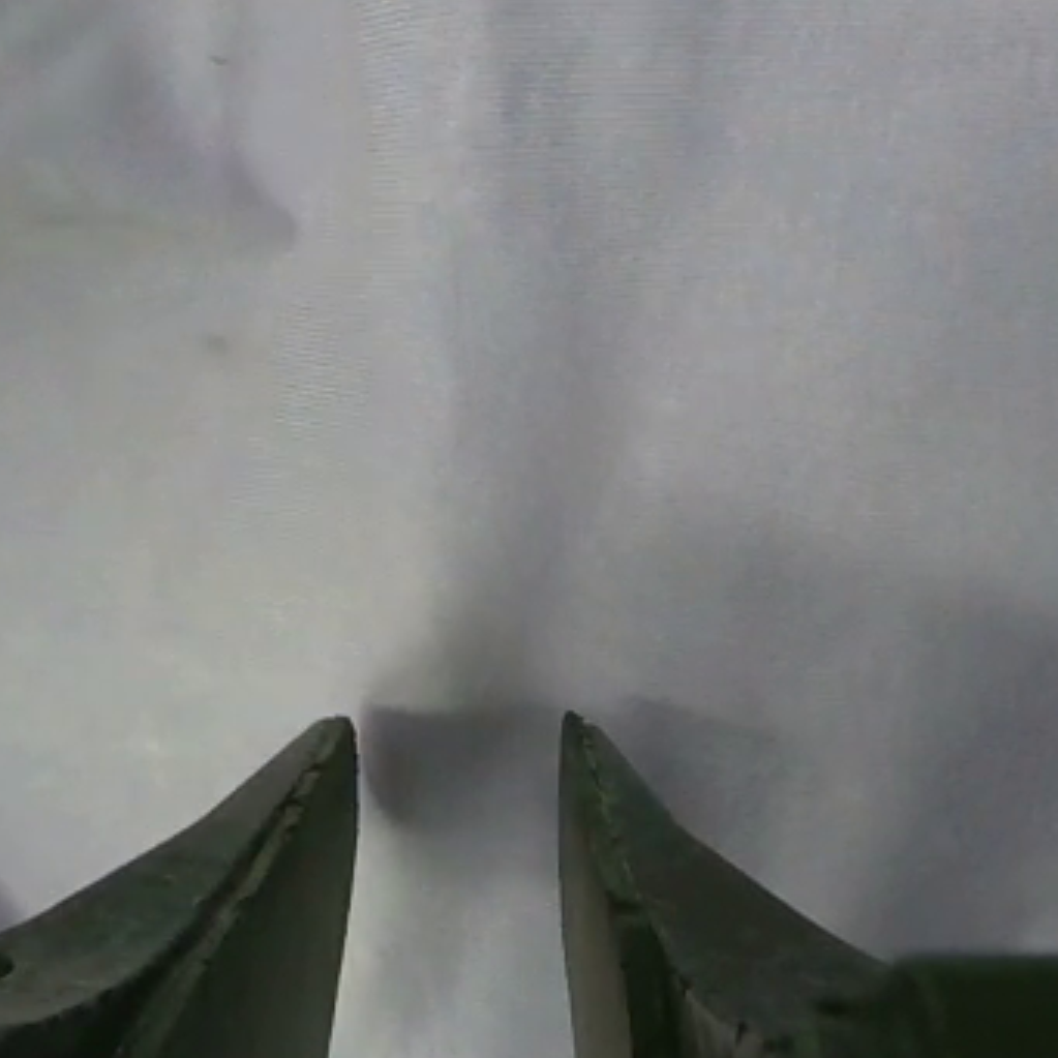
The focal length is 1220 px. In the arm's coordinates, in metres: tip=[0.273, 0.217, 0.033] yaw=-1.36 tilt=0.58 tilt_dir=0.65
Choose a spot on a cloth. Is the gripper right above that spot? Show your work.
Cloth: pixel (854, 333)
Spot straight below the gripper: (496, 687)
Gap right in the picture ≈ 0.042 m
Gap up in the picture ≈ 0.049 m
Picture right, in the arm's axes = (cos(yaw), sin(yaw)) = (cos(-1.36), sin(-1.36)) = (0.209, -0.978)
Picture up, in the arm's axes = (-sin(yaw), cos(yaw)) = (0.978, 0.209)
Move = gap right × picture right + gap up × picture up = 0.042 × (0.209, -0.978) + 0.049 × (0.978, 0.209) = (0.057, -0.031) m
Goal = tip + move = (0.273, 0.217) + (0.057, -0.031) = (0.330, 0.186) m
Length of the move = √(0.057² + (-0.031)²) = 0.065 m
Lined up (within 0.02 m)? 0.065 ≥ 0.02, so no
